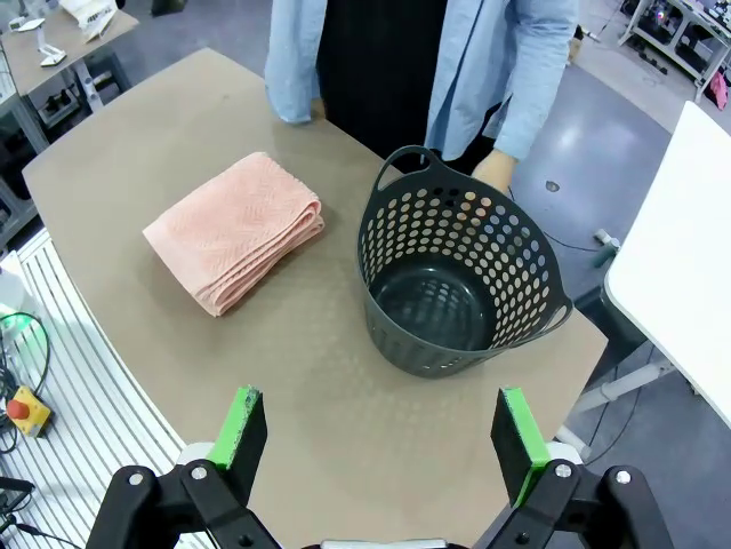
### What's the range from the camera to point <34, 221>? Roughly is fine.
170cm

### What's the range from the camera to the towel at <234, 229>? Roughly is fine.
63cm

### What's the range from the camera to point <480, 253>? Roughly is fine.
60cm

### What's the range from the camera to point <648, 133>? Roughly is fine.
235cm

